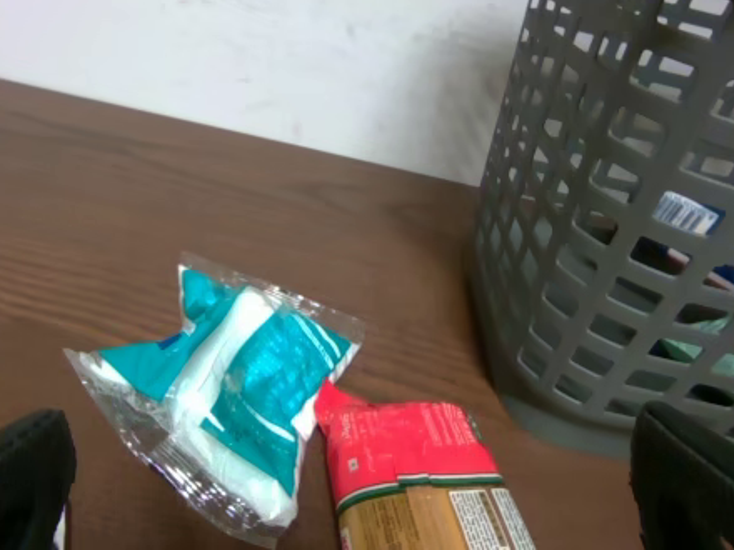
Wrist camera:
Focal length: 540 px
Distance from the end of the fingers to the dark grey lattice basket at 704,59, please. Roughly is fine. 19 cm.
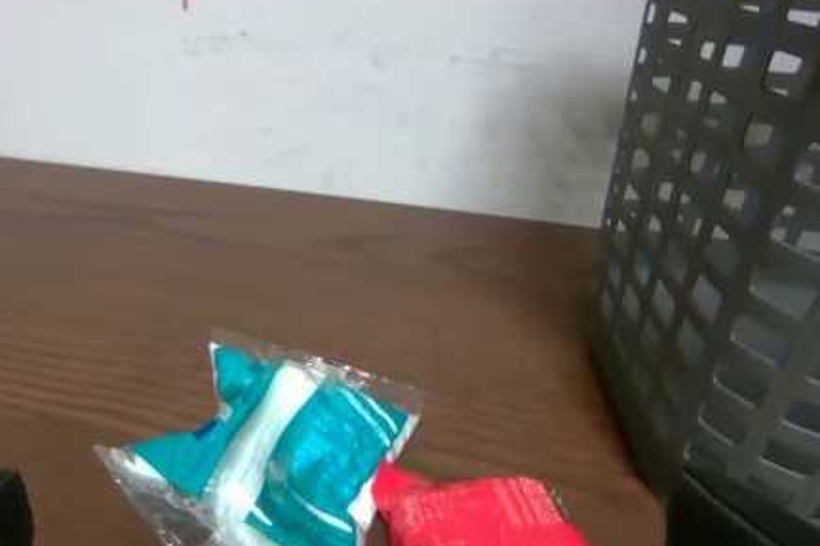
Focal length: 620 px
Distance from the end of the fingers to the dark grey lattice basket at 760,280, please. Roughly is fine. 21 cm.
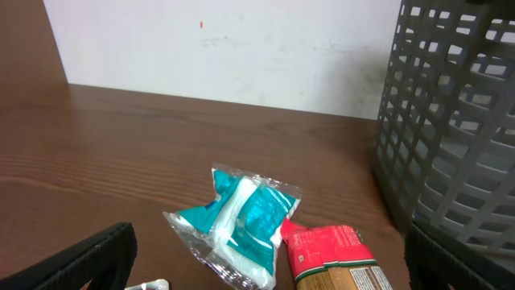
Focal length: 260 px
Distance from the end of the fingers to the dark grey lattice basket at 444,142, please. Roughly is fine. 22 cm.
